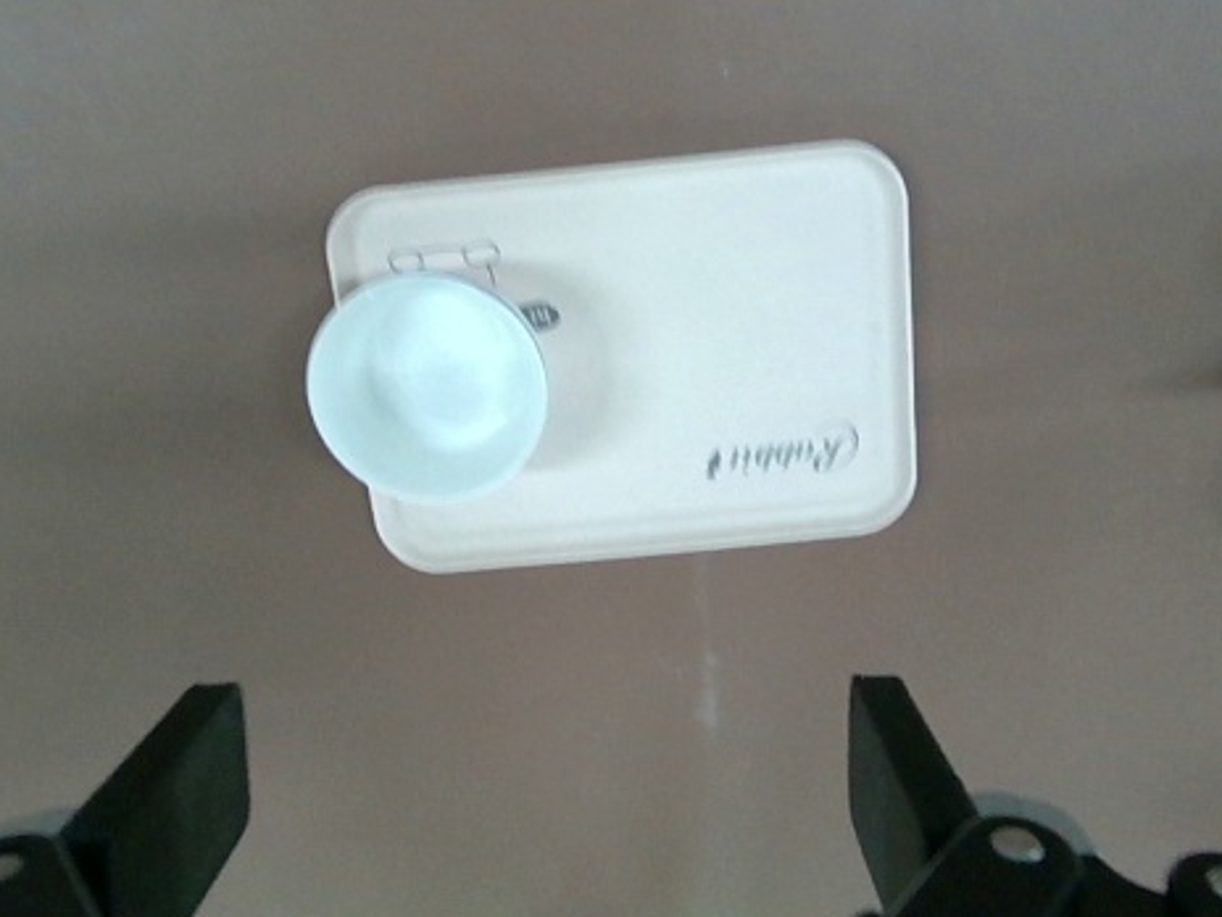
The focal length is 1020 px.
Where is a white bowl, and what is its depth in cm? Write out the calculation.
Position in the image: (425, 372)
Opposite edges: (306, 388), (546, 388)
Span in pixels = 546 − 306 = 240 px
Actual span ≈ 11.9 cm
Distance = focal length × actual span / span in pixels = 1020 × 11.9 / 240 = 50.6 cm
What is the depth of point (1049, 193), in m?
0.537
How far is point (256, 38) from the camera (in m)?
0.519
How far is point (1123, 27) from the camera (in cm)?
51.5
